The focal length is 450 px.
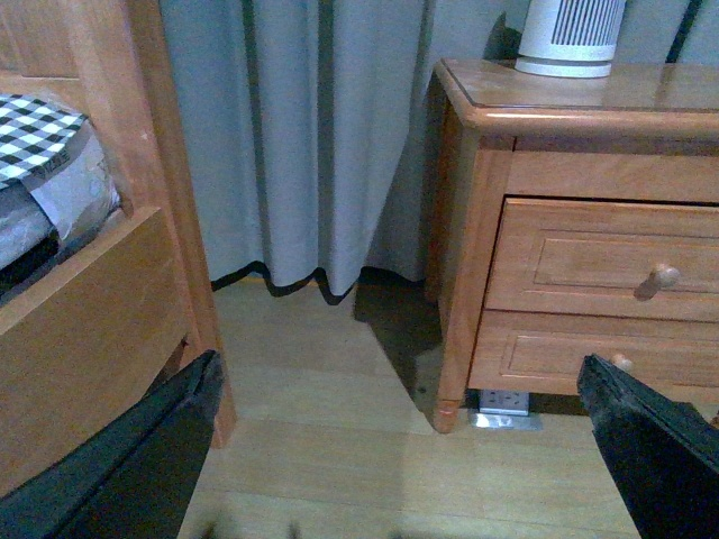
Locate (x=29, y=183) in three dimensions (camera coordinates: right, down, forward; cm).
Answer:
(-24.0, -6.7, 32.4)

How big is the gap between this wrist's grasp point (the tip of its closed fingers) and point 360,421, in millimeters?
644

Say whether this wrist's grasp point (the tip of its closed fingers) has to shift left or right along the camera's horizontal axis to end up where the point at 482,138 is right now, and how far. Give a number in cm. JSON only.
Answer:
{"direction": "right", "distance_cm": 11.2}

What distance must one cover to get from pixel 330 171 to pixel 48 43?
494 mm

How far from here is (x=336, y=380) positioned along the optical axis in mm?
785

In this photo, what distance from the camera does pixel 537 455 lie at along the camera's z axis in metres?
0.655

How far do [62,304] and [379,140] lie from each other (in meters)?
0.624

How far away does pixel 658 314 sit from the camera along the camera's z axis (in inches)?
20.57

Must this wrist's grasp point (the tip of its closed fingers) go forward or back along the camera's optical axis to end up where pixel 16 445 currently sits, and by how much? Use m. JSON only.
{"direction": "forward", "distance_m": 0.186}

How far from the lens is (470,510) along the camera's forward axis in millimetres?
590

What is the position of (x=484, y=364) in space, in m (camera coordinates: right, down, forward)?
(0.170, 0.120, 0.606)

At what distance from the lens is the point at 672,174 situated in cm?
44.1

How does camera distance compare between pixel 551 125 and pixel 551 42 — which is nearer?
pixel 551 125

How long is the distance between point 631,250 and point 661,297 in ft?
0.247

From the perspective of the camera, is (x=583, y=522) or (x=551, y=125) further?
(x=583, y=522)

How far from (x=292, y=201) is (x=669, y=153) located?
60.1 cm

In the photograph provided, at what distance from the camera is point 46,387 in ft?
1.020

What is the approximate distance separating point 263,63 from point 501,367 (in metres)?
0.597

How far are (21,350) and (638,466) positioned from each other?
34.1 cm

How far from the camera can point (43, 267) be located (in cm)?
34.7

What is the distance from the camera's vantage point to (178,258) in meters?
0.484

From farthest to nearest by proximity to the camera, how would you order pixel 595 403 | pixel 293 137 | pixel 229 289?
pixel 229 289 → pixel 293 137 → pixel 595 403

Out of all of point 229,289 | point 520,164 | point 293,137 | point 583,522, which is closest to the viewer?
point 520,164

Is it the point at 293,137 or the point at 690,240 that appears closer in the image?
the point at 690,240

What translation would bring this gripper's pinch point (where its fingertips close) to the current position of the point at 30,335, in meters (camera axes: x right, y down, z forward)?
(-0.227, 0.018, 0.194)

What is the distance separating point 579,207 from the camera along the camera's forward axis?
0.468m

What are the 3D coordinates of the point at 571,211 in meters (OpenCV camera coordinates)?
(0.224, -0.068, 0.471)
